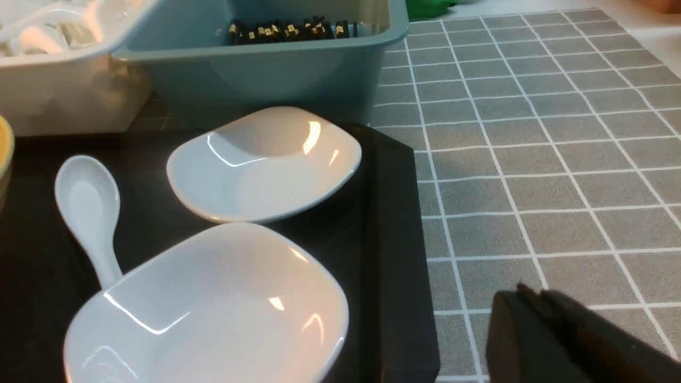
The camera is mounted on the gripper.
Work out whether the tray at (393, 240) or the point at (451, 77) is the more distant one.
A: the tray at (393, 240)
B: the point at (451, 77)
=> B
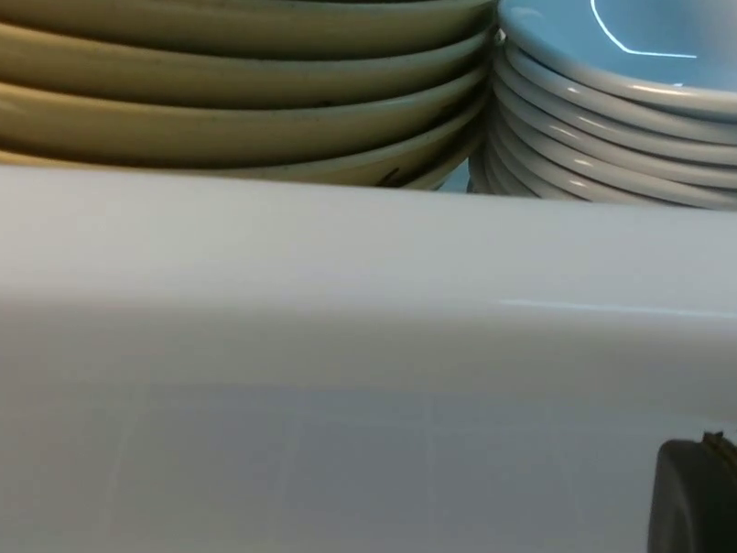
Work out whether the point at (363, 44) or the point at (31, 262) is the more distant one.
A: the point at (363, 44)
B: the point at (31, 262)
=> A
